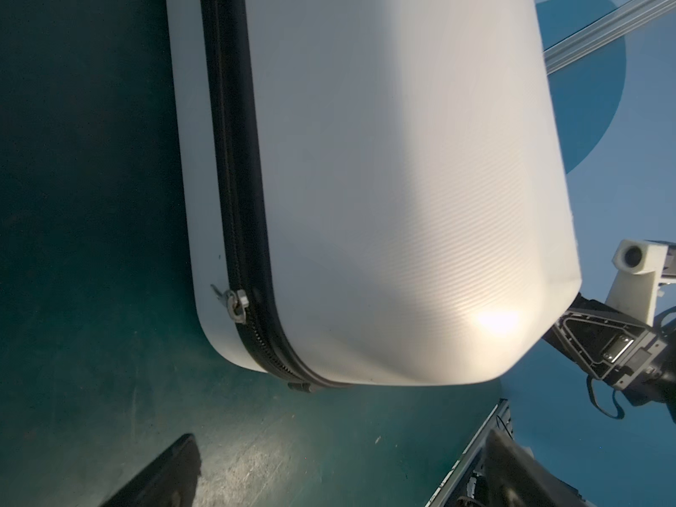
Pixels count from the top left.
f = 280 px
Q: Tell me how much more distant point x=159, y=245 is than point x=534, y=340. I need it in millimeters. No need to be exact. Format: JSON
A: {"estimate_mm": 96}
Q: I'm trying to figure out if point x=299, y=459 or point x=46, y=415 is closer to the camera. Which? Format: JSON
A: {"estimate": "point x=46, y=415"}
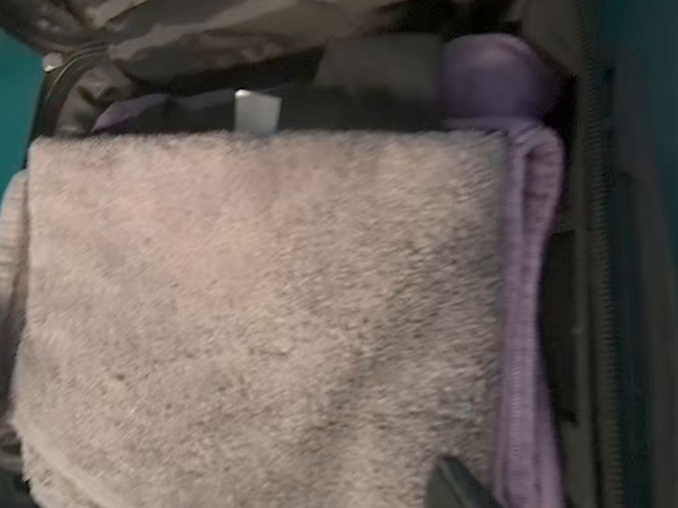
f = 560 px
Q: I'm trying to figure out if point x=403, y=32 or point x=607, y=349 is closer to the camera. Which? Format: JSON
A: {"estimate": "point x=607, y=349"}
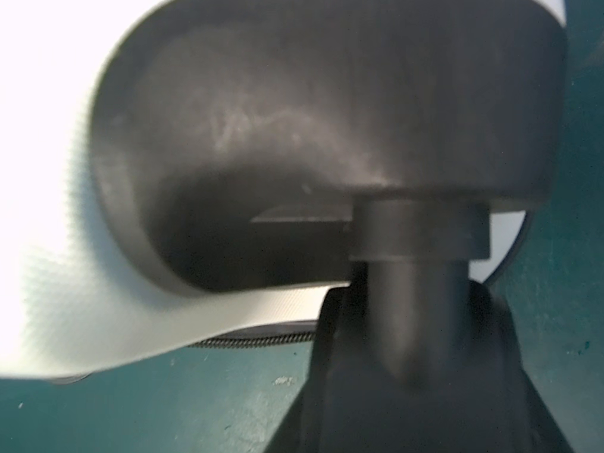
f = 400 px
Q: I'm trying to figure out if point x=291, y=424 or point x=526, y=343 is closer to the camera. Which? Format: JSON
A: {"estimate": "point x=291, y=424"}
